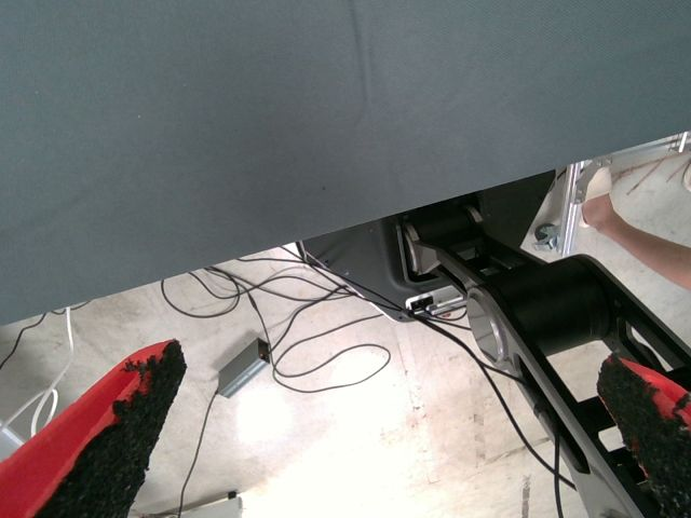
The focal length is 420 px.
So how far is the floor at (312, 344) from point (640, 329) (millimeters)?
1249
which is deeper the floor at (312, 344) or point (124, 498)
floor at (312, 344)
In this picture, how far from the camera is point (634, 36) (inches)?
9.7
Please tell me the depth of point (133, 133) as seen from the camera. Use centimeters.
21.3
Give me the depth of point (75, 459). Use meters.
0.061
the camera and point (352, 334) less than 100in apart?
yes
